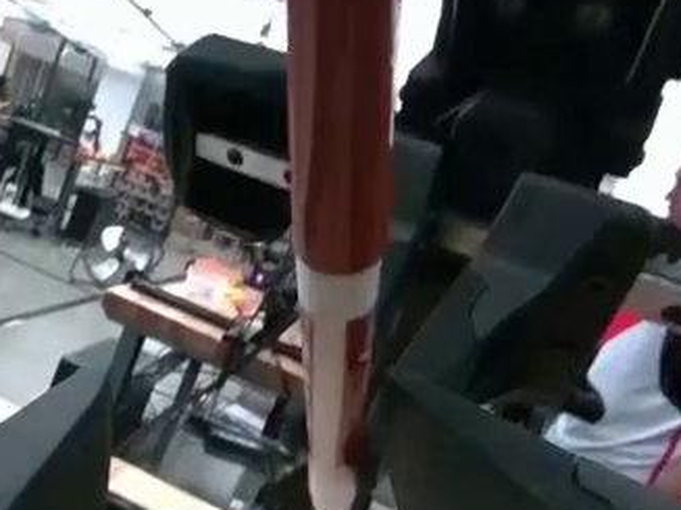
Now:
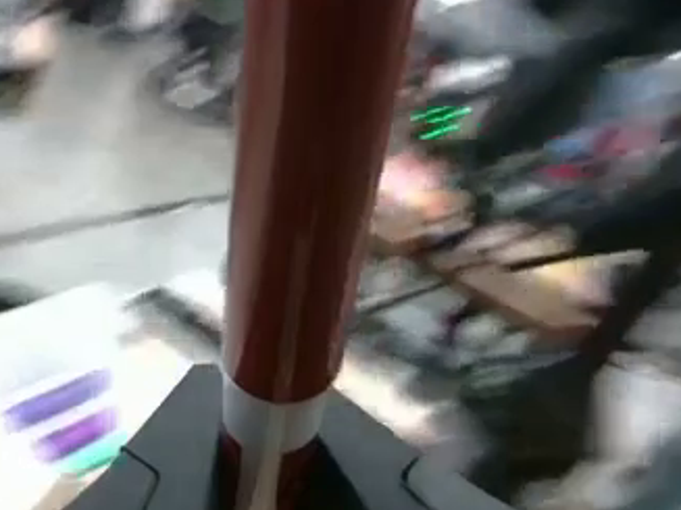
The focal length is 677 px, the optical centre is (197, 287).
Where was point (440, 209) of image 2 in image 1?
[249, 306]
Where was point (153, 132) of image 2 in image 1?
out of view
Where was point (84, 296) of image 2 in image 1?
out of view
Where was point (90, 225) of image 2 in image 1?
out of view
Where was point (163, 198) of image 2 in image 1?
out of view
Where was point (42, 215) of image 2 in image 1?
out of view
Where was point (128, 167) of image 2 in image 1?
out of view
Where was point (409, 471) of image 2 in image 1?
on the gripper
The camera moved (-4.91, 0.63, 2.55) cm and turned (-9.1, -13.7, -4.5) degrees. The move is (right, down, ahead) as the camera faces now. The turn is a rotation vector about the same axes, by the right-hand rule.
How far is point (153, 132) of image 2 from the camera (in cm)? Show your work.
In image 1: out of view, so can't triangulate
Depth ≈ 493.6 cm
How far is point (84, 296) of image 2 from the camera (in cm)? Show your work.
In image 1: out of view, so can't triangulate
Depth ≈ 53.7 cm
